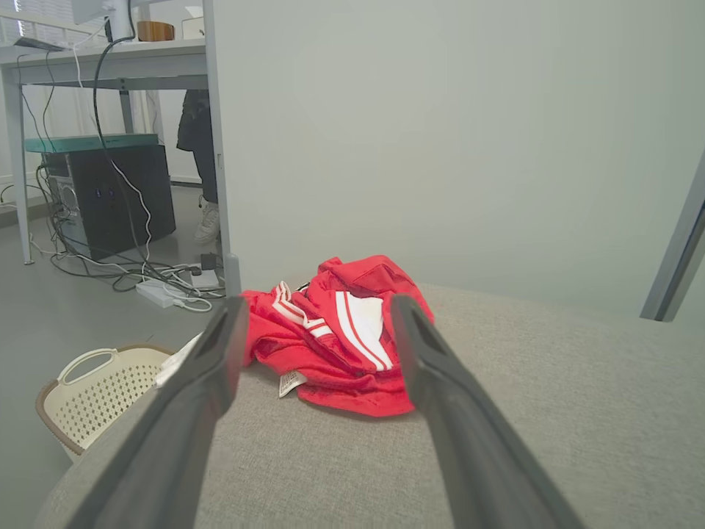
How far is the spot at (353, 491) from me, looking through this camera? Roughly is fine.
roughly 24 centimetres

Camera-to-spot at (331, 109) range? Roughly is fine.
roughly 76 centimetres

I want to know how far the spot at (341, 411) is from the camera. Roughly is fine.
roughly 30 centimetres

